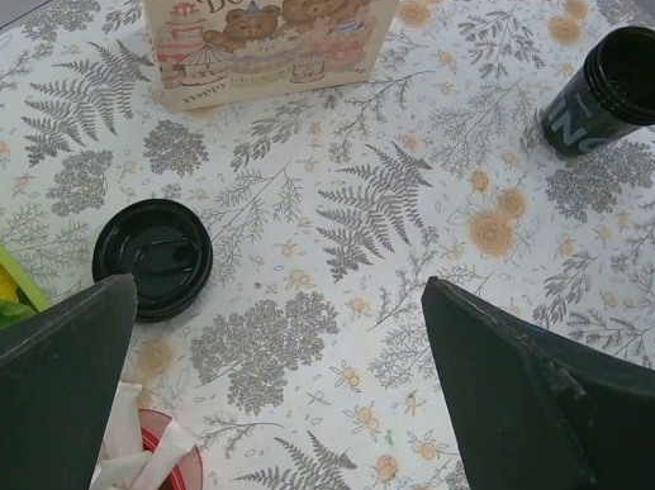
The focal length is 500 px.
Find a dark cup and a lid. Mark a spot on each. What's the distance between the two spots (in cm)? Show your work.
Dark cup: pixel (636, 79), depth: about 45.0 cm
Lid: pixel (157, 242), depth: about 40.3 cm
Offset in the image plane: about 45.0 cm
Depth offset = 45.0 - 40.3 = 4.7 cm
Distance = sqrt(offset in the image plane^2 + depth offset^2) = sqrt(45.0^2 + 4.7^2) = 45.2 cm
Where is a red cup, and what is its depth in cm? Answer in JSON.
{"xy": [183, 489], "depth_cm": 26.2}
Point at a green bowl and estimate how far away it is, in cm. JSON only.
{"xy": [31, 294], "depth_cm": 34.5}
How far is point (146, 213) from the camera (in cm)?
39.3
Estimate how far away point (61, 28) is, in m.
0.51
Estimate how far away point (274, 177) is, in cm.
47.8
